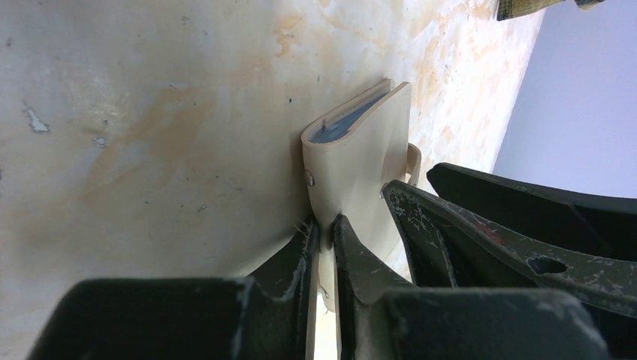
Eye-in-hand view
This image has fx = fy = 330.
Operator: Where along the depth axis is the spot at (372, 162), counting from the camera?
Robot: about 0.151 m
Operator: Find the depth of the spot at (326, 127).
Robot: about 0.133 m
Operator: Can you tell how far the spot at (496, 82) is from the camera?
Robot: about 0.363 m
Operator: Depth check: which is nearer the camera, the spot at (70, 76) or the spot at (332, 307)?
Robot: the spot at (70, 76)
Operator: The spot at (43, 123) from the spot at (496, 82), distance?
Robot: about 0.403 m
